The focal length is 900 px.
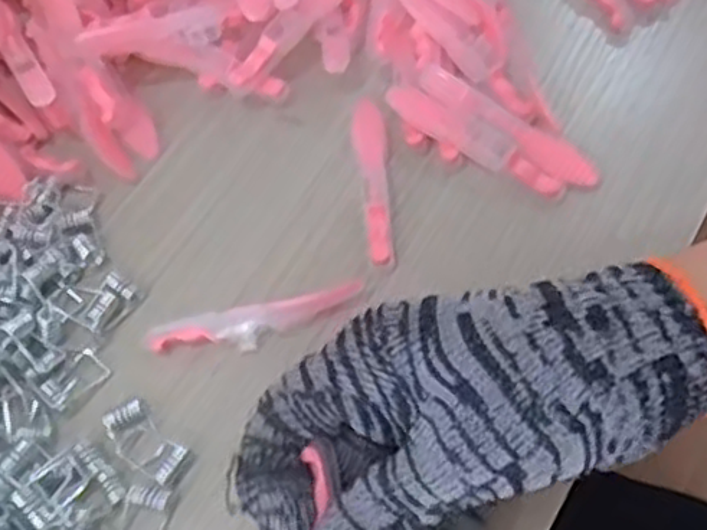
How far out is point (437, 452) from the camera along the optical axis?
23.6 centimetres

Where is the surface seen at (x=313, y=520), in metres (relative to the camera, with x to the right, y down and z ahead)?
(-0.011, 0.073, 0.255)

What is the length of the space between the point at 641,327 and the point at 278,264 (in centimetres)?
15.5

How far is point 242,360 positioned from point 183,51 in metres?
0.132

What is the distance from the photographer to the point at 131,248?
350 millimetres

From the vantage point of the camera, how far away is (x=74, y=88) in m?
0.361

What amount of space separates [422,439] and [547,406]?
0.036 metres

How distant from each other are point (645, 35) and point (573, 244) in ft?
0.348

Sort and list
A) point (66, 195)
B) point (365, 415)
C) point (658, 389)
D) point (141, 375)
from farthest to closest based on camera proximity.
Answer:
point (66, 195)
point (141, 375)
point (365, 415)
point (658, 389)

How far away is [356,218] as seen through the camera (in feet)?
1.119

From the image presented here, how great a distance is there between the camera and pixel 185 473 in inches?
11.84

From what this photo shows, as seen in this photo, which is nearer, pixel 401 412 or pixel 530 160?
pixel 401 412

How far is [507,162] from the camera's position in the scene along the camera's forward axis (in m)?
0.343

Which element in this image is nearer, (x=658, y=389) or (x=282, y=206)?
(x=658, y=389)

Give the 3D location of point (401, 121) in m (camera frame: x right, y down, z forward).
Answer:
(0.019, -0.057, 0.355)

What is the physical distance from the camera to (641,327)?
0.761 feet

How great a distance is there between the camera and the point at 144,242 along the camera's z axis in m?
0.351

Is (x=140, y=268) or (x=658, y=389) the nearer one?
(x=658, y=389)

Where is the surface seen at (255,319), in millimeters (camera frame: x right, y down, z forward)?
(-35, 19, 319)

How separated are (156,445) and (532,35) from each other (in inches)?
8.77

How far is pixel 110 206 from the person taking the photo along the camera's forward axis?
0.355 meters

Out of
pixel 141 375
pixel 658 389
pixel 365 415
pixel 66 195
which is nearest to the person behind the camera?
pixel 658 389

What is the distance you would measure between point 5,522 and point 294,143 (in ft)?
0.570
